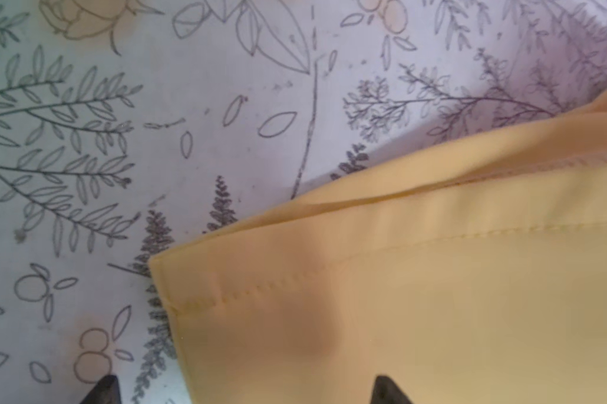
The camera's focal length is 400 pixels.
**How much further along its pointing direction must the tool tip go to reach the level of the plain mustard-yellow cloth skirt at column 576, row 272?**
0.033 metres.

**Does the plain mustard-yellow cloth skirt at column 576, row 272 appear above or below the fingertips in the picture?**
Above.

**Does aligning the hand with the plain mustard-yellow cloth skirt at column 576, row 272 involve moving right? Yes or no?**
yes

